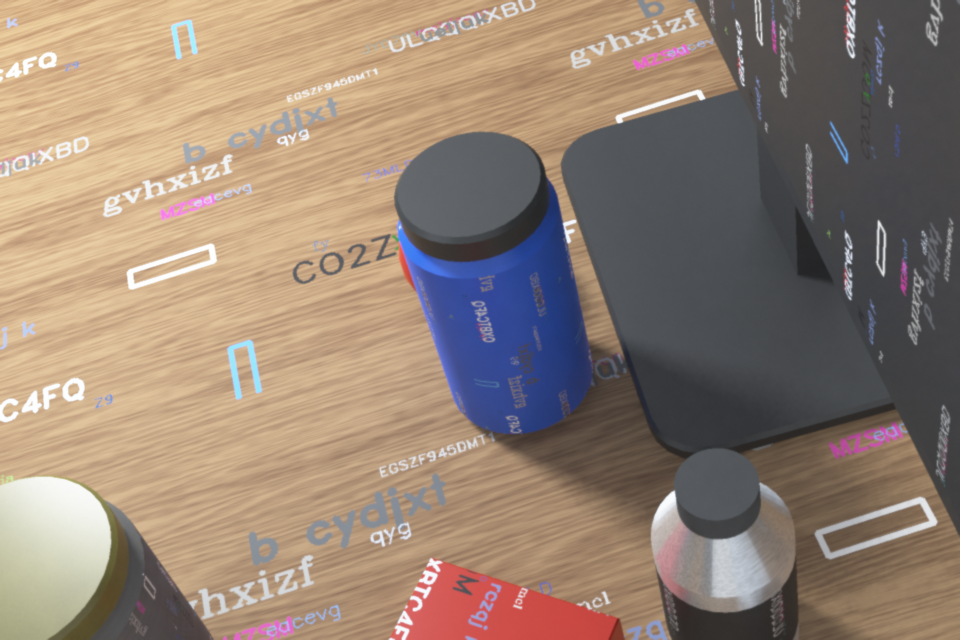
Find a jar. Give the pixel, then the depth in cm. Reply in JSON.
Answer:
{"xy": [495, 280], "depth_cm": 59.3}

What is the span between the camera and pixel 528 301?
1.998 feet

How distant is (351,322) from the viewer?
2.448ft

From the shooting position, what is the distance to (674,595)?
0.54 meters

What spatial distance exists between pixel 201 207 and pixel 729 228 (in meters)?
0.30

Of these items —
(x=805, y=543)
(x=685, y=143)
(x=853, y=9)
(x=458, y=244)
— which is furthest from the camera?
(x=685, y=143)

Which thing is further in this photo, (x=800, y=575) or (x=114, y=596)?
(x=800, y=575)

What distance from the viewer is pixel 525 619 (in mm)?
591

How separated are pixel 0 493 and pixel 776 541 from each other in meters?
0.30

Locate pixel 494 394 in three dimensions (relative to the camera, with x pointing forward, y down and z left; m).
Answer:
(0.653, 0.033, -0.007)

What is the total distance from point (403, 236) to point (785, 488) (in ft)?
0.66

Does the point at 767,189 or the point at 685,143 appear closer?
the point at 767,189

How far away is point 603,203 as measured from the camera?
0.75 metres

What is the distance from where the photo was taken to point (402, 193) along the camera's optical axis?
0.60 m

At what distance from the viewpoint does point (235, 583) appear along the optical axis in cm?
66.0

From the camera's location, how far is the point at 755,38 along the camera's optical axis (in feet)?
1.97

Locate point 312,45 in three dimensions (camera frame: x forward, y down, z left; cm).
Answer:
(89.5, -16.9, 10.3)

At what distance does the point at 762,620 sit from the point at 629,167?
295 mm
